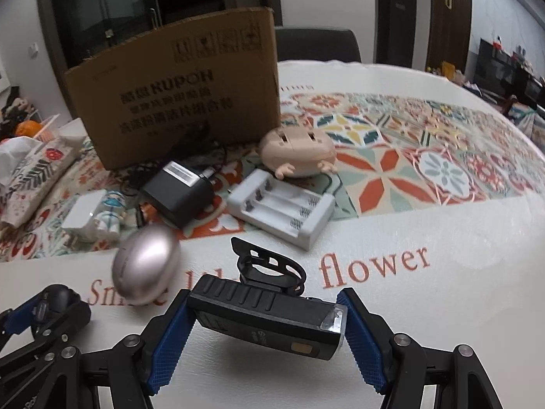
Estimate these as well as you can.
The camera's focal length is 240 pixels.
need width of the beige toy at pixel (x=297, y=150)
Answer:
0.065 metres
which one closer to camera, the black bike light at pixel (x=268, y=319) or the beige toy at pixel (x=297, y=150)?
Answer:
the black bike light
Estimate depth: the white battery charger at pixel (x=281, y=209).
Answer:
0.184 metres
